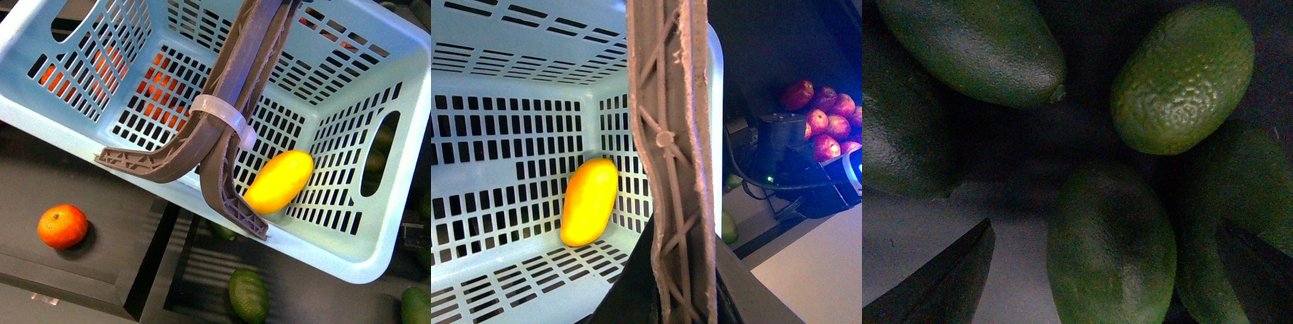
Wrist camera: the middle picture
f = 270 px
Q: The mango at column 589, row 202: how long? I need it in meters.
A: 0.11
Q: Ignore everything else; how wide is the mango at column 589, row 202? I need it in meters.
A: 0.06
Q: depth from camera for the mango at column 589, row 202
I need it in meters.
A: 0.32
